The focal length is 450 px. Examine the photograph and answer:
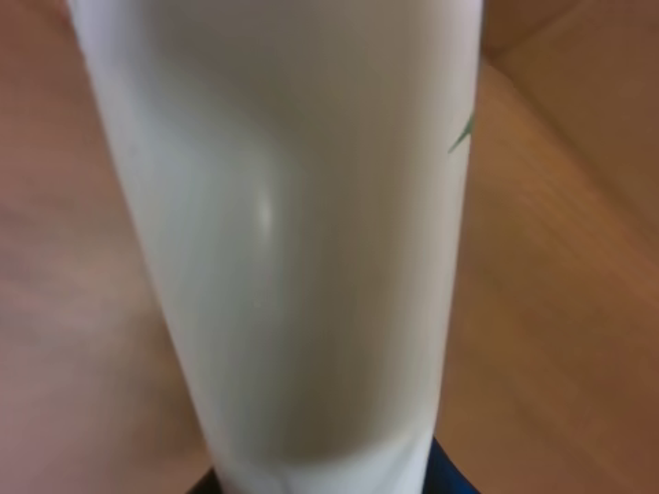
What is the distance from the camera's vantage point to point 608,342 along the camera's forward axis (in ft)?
1.05

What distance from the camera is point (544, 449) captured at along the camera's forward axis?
302 millimetres

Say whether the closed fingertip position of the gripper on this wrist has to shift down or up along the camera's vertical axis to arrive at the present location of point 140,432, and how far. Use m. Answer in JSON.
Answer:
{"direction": "down", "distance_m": 0.061}

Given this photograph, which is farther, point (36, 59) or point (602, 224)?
point (602, 224)

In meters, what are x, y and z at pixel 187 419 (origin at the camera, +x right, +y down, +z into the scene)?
(-0.075, 0.091, 0.235)

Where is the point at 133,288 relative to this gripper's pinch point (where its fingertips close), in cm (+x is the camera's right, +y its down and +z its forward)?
(-10.1, -1.3, 13.4)

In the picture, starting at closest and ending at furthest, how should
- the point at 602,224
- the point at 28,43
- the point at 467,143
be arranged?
the point at 28,43, the point at 467,143, the point at 602,224

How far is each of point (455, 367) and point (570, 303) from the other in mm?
101

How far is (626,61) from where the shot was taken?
0.25 m

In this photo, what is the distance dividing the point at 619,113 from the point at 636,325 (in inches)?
6.30

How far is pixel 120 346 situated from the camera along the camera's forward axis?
22.7 cm

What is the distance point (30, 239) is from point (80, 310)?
0.137ft

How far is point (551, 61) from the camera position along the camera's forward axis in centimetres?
27.8

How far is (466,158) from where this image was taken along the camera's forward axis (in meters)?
0.29

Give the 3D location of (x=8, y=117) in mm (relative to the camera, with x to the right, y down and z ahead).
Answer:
(-155, -63, 215)

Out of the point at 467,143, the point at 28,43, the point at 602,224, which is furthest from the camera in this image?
the point at 602,224

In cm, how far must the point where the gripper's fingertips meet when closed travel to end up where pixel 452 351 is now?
20.6

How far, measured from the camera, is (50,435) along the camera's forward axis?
0.22 m

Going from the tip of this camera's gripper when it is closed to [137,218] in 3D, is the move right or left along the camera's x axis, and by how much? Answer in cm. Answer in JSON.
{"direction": "left", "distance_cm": 9.8}

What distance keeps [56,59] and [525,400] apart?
342 millimetres

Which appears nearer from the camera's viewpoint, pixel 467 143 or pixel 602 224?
pixel 467 143

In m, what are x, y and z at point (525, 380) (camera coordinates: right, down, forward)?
(0.132, 0.090, 0.299)

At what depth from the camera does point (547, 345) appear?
305 millimetres

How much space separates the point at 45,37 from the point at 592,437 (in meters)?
0.42

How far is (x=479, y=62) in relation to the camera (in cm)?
29.3

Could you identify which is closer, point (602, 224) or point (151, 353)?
point (151, 353)

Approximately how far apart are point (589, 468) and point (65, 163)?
38.5 cm
